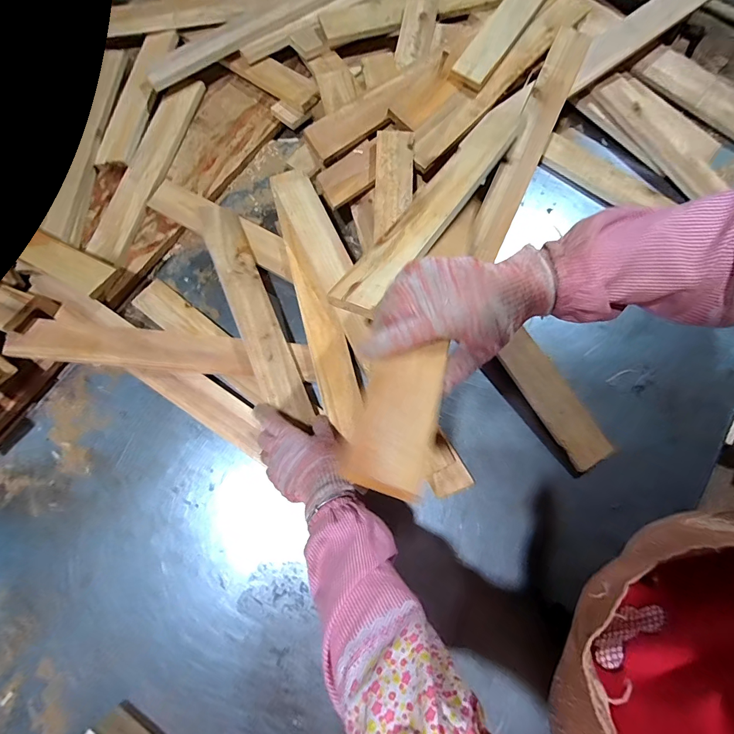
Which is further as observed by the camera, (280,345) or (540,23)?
(540,23)

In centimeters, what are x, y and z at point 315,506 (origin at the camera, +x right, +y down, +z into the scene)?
(-5.9, 16.1, 42.4)

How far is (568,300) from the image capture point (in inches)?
12.48

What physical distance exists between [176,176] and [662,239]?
72.4cm

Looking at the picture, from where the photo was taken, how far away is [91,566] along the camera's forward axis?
51.2 centimetres

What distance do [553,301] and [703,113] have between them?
0.66 m

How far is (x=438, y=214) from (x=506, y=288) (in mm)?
186

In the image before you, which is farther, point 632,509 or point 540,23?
point 540,23

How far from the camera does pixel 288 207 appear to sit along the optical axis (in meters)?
0.58

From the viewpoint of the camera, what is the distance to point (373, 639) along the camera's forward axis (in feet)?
1.01

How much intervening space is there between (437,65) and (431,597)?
827 millimetres

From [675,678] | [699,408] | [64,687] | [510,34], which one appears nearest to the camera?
[675,678]

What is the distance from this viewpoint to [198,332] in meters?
0.58

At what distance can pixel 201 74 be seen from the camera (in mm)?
714

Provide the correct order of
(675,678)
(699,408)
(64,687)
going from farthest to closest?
(699,408) > (64,687) > (675,678)

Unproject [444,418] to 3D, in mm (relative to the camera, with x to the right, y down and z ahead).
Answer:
(121, 81, 578)

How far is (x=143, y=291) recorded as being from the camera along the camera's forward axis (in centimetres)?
61.0

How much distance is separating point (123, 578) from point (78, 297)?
1.373 ft

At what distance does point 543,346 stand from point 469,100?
42.2 centimetres

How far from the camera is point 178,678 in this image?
0.49 meters

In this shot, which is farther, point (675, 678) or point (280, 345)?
point (280, 345)

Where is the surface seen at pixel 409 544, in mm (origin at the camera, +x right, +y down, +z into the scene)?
(61, 256, 530)

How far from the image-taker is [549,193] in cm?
65.4
